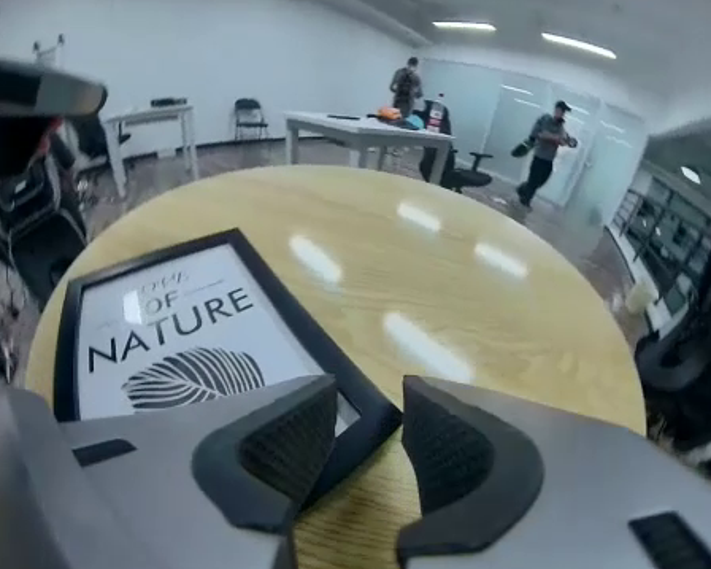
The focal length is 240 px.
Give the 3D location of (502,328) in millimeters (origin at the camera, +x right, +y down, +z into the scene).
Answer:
(119, 38, 177)

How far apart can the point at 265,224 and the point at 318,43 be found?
5.078 metres

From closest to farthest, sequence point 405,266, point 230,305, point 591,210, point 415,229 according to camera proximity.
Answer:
point 230,305 → point 405,266 → point 415,229 → point 591,210

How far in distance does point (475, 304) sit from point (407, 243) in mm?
100

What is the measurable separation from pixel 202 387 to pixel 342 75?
549.7cm

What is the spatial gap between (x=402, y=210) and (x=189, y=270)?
27.0 cm

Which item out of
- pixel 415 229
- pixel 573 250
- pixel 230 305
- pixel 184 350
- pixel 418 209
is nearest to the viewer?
pixel 184 350

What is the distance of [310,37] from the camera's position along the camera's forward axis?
2916 mm

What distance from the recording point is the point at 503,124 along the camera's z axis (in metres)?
3.826

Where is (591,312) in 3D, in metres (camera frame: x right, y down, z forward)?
(0.263, 0.039, 0.202)

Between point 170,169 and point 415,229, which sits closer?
point 415,229

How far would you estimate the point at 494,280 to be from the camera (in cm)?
22.6

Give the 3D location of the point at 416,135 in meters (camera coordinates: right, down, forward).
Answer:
(0.285, -0.702, 0.989)

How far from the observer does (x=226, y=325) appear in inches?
5.37

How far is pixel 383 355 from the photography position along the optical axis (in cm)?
14.6

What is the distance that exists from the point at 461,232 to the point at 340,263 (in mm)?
186

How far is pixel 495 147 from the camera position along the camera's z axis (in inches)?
164.46

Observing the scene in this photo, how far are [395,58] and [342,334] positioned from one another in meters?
6.565

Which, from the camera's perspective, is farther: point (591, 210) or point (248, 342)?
point (591, 210)

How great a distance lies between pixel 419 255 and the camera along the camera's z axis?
243 millimetres

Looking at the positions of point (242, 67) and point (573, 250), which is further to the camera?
point (242, 67)

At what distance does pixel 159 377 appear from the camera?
0.340 ft

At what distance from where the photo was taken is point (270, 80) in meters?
3.086
